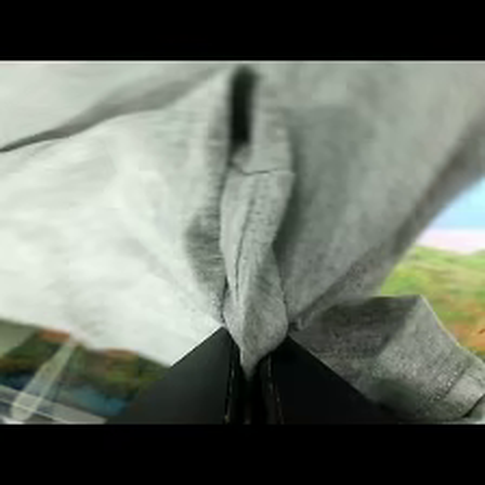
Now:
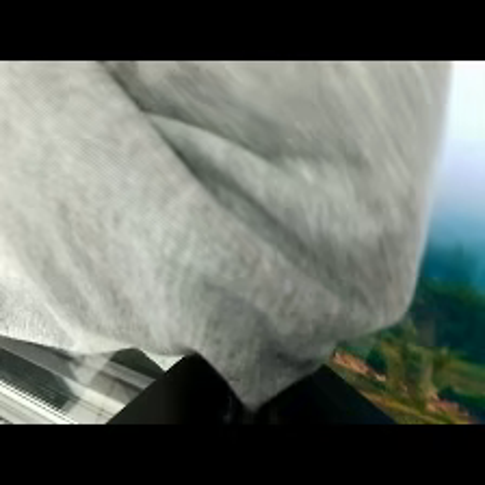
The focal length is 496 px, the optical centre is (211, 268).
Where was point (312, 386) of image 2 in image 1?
on the gripper
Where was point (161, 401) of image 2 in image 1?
on the gripper
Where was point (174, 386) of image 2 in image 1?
on the gripper
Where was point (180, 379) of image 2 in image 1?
on the gripper
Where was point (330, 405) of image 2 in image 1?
on the gripper
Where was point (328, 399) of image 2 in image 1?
on the gripper
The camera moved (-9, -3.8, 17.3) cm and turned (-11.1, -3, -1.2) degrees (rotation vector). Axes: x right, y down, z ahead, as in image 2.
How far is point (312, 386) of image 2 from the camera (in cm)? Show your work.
In image 1: it moves with the camera, so can't triangulate
Estimated depth ≈ 12.1 cm
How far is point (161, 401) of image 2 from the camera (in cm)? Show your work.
In image 1: it moves with the camera, so can't triangulate
Estimated depth ≈ 11.1 cm
